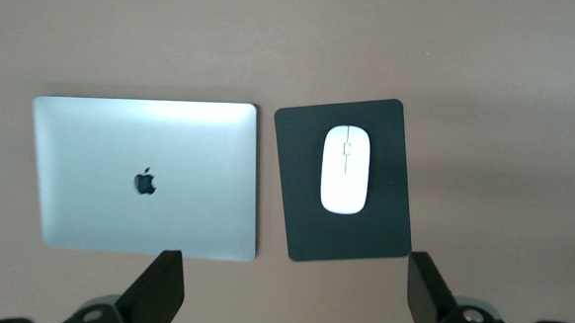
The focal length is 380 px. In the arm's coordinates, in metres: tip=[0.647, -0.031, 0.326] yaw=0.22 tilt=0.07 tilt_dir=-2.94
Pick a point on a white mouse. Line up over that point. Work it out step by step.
White mouse: at (348, 146)
Where the gripper would land: (329, 154)
Offset right in the picture ≈ 0.024 m
Offset up in the picture ≈ 0.010 m
Picture right, in the arm's axes = (cos(yaw), sin(yaw)) = (cos(0.22), sin(0.22)) = (0.976, 0.218)
Picture up, in the arm's axes = (-sin(yaw), cos(yaw)) = (-0.218, 0.976)
Move = offset right · picture right + offset up · picture up = 0.024 · (0.976, 0.218) + 0.010 · (-0.218, 0.976) = (0.021, 0.015) m
Target = tip + move = (0.647, -0.031) + (0.021, 0.015) = (0.668, -0.016) m
Distance to move = √(0.021² + 0.015²) = 0.026 m
Lined up before the move (within 0.02 m)? 0.026 ≥ 0.02, so no
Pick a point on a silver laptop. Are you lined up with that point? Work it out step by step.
Silver laptop: at (141, 176)
Where the gripper would land: (329, 154)
Offset right in the picture ≈ -0.250 m
Offset up in the picture ≈ -0.029 m
Picture right, in the arm's axes = (cos(yaw), sin(yaw)) = (cos(0.22), sin(0.22)) = (0.976, 0.218)
Picture up, in the arm's axes = (-sin(yaw), cos(yaw)) = (-0.218, 0.976)
Move = offset right · picture right + offset up · picture up = -0.250 · (0.976, 0.218) + (-0.029) · (-0.218, 0.976) = (-0.238, -0.083) m
Target = tip + move = (0.647, -0.031) + (-0.238, -0.083) = (0.409, -0.114) m
Distance to move = √((-0.238)² + (-0.083)²) = 0.252 m
Lined up (within 0.02 m)? 0.252 ≥ 0.02, so no
